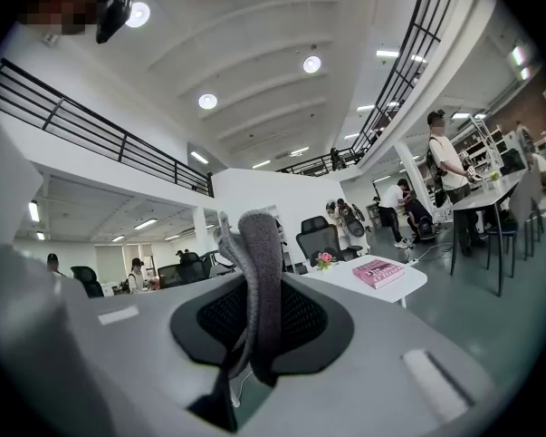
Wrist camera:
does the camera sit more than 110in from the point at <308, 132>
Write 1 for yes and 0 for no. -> 1
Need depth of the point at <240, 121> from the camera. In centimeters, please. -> approx. 526.5cm
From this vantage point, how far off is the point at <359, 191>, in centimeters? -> approx. 622.0cm
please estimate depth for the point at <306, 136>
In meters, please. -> approx. 7.227m
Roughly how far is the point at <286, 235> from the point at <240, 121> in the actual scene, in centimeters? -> approx. 545.4cm
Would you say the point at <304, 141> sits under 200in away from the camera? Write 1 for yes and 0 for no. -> 0
